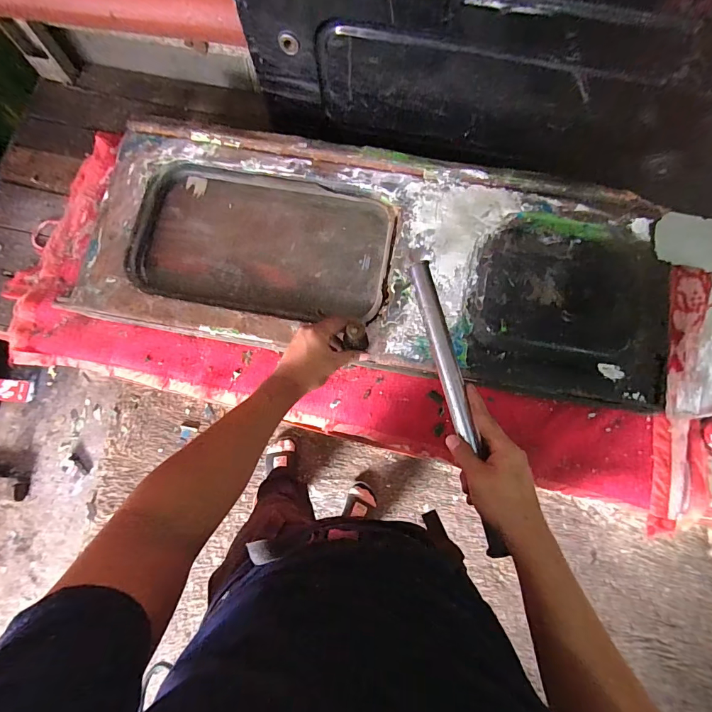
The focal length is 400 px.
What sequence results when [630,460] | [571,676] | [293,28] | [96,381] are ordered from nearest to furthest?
1. [571,676]
2. [293,28]
3. [630,460]
4. [96,381]

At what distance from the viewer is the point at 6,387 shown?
1.438 meters

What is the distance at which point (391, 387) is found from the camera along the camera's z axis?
70.1 cm

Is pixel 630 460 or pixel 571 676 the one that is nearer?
pixel 571 676

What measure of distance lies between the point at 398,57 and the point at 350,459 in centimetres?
108.9

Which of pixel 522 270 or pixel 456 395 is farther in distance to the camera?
pixel 522 270

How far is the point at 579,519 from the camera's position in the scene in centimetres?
127.3

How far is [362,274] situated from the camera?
27.47 inches

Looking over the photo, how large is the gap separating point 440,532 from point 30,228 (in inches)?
37.07

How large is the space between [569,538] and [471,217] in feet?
3.628

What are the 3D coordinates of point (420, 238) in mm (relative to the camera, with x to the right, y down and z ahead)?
(112, -206, 693)

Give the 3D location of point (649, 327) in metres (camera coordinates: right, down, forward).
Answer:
(0.480, -0.046, 0.645)

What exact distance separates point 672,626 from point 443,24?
1.680m

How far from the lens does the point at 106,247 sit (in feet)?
2.257

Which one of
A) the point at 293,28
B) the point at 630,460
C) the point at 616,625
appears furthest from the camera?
the point at 616,625

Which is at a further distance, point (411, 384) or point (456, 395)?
point (411, 384)

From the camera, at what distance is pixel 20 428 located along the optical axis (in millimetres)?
1449

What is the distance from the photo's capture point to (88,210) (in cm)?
76.6

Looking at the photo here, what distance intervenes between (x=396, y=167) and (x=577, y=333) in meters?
0.428

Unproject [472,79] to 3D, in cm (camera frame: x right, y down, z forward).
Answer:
(18.6, -44.1, 63.0)

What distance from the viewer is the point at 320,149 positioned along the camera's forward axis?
0.716m

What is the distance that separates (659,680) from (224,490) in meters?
1.551

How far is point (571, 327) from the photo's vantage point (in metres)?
0.662
